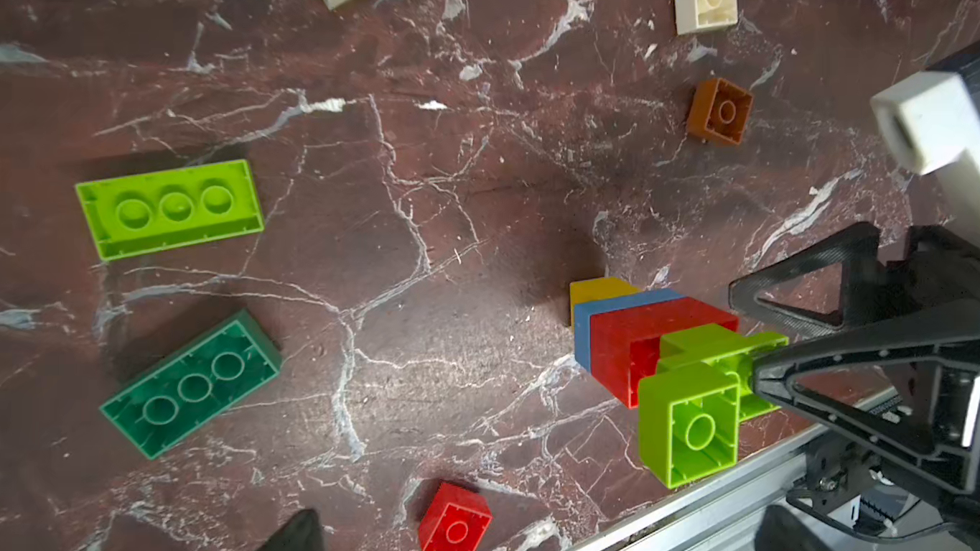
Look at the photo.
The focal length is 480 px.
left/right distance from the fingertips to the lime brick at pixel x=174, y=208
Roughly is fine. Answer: 0.17 metres to the left
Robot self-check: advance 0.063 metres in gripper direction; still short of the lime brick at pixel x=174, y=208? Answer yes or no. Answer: Yes
